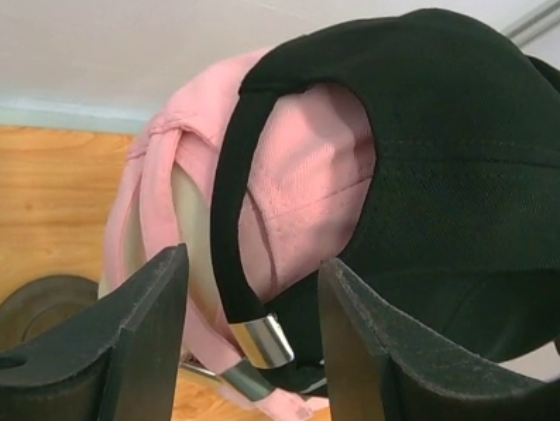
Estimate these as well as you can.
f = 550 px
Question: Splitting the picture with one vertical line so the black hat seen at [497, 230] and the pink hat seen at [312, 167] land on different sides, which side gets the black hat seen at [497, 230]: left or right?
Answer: Right.

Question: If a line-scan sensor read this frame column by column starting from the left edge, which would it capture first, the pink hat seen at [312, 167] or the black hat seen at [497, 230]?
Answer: The pink hat.

